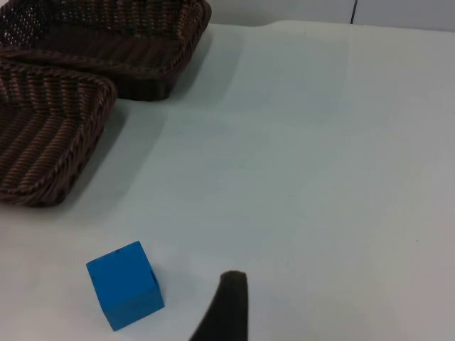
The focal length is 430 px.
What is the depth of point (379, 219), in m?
0.47
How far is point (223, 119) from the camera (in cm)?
57.0
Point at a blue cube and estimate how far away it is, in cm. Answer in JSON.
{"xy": [124, 280], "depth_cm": 37.3}
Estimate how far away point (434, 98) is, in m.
0.59
